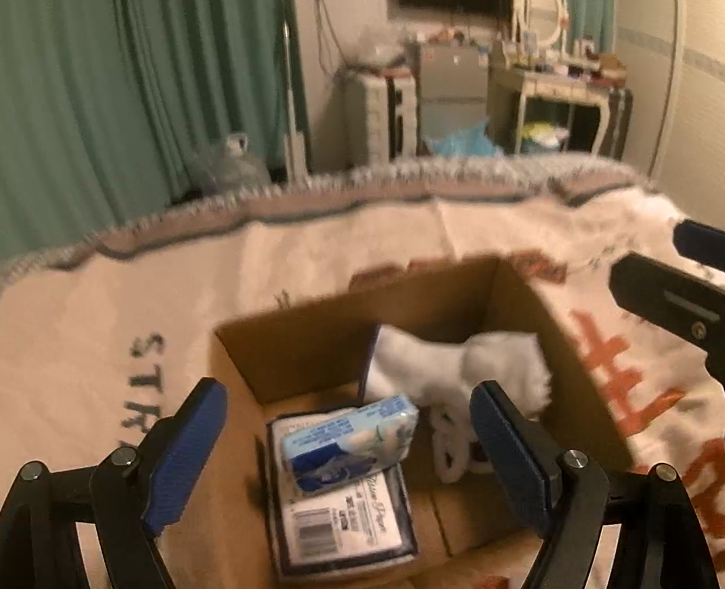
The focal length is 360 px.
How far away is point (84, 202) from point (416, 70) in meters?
1.535

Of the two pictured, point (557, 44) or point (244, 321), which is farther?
point (557, 44)

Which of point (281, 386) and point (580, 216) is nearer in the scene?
point (281, 386)

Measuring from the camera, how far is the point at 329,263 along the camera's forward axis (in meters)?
0.397

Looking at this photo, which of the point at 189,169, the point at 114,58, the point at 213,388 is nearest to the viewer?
the point at 213,388

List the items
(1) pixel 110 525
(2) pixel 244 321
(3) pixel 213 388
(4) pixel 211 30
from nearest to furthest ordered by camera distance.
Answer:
1. (1) pixel 110 525
2. (3) pixel 213 388
3. (2) pixel 244 321
4. (4) pixel 211 30

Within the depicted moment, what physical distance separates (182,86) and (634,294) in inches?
84.06

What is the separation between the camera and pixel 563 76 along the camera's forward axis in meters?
1.518

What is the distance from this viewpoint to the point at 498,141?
1872 mm

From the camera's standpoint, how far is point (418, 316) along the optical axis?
0.871 ft

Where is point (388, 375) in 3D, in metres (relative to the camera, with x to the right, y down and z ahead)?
(0.017, 0.053, 0.231)

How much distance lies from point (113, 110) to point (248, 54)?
31.52 inches

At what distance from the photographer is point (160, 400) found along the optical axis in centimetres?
28.7

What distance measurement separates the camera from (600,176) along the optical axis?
1.664ft

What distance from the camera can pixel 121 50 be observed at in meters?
1.172

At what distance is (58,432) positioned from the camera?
21.4 cm

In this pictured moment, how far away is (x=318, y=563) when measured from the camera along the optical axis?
0.160 meters

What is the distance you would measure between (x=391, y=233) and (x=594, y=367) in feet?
0.905

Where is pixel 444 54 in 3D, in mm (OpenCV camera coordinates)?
(407, -1146, 1399)

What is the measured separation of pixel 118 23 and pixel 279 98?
3.444 feet

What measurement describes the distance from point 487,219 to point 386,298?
27.0 centimetres

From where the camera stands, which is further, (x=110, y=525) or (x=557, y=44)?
(x=557, y=44)

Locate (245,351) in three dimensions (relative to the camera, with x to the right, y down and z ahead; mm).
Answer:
(-81, 40, 237)
